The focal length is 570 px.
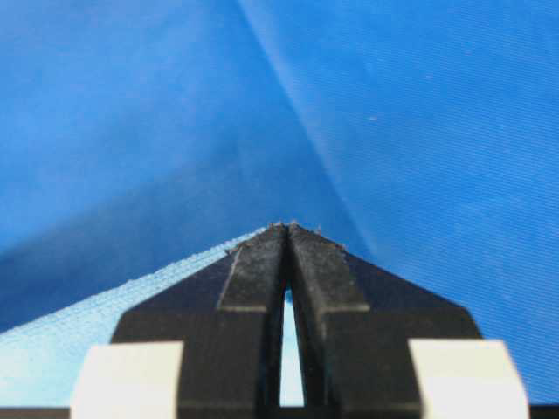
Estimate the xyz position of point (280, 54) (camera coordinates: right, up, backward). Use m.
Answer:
(0.002, 0.075, -0.262)

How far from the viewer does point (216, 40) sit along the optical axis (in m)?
0.265

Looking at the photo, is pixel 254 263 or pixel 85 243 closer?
pixel 254 263

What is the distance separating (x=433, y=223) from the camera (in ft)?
0.790

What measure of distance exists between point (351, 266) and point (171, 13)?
204 millimetres

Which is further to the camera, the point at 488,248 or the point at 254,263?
the point at 488,248

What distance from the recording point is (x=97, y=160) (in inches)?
10.00

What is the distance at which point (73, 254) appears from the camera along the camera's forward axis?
0.803 ft

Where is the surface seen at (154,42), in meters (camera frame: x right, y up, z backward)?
(-0.057, 0.082, -0.266)

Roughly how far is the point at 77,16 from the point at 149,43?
39mm

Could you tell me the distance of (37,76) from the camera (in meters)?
0.265

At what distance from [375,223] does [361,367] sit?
0.563ft

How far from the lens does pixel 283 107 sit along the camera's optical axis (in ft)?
0.840

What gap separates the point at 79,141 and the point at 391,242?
0.146 metres

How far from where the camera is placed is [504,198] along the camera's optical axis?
0.242 metres

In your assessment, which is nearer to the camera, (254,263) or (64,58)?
(254,263)

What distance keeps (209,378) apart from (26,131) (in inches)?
8.79

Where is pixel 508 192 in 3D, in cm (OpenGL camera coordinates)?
(9.9, 1.1, -24.2)

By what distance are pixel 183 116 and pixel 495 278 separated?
0.152m

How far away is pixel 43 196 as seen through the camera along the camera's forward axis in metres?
0.251

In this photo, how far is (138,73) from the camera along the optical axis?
263 mm
